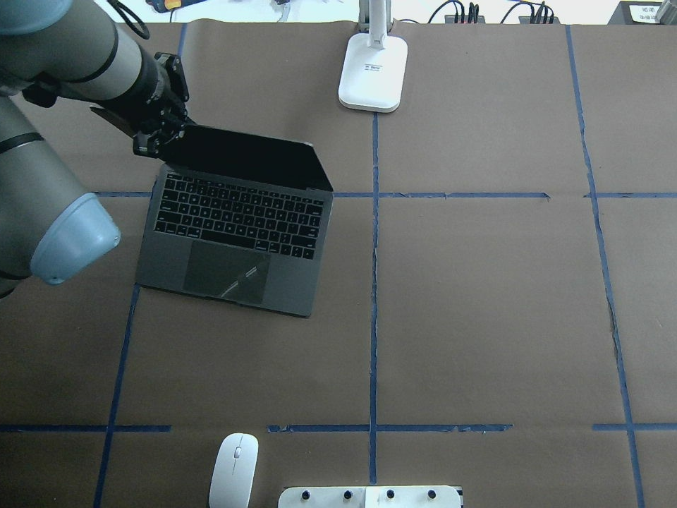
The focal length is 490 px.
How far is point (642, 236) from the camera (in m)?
0.868
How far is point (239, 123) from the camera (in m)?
0.950
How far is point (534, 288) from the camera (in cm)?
83.8
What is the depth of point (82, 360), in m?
0.790
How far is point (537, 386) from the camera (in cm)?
78.5
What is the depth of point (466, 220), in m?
0.886
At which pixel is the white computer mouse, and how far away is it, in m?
(234, 473), 0.706 m
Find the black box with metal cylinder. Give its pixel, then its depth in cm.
(667, 12), 107.9 cm
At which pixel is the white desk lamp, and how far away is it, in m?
(374, 70), 0.966 m
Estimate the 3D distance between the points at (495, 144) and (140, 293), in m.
0.687
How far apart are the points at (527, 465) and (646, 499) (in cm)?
17.6
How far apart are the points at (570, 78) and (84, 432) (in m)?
1.064
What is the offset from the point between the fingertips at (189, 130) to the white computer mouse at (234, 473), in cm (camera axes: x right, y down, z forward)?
4.8, 48.1, 4.2
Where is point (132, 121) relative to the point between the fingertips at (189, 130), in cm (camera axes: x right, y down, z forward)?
-0.8, 2.4, -13.3
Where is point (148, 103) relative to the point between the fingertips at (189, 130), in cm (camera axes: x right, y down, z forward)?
2.0, 1.1, -15.5
